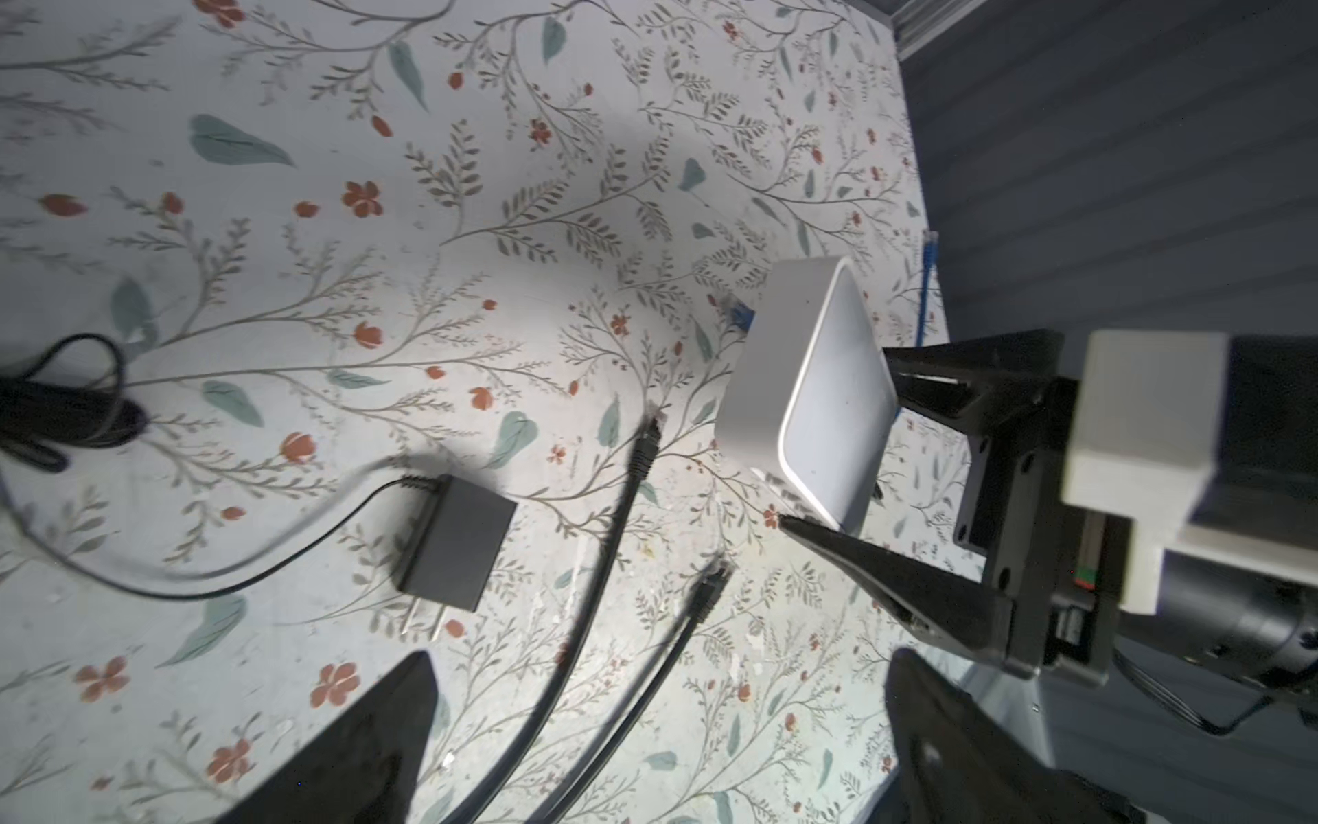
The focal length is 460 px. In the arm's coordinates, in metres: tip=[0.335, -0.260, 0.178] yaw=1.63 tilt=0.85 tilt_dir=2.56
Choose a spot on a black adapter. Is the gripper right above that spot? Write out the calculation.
Black adapter: pixel (446, 570)
Going straight down, the gripper lands at: (478, 584)
Gap right in the picture ≈ -0.014 m
Gap up in the picture ≈ 0.006 m
Picture right, in the arm's axes = (cos(yaw), sin(yaw)) = (cos(1.63), sin(1.63)) = (-0.059, 0.998)
Picture up, in the arm's axes = (-sin(yaw), cos(yaw)) = (-0.998, -0.059)
Move = gap right × picture right + gap up × picture up = -0.014 × (-0.059, 0.998) + 0.006 × (-0.998, -0.059) = (-0.005, -0.014) m
Goal = tip + move = (0.335, -0.260) + (-0.005, -0.014) = (0.330, -0.274) m
Distance to move = √((-0.005)² + (-0.014)²) = 0.015 m
Lined up (within 0.02 m)? 0.015 < 0.02, so yes
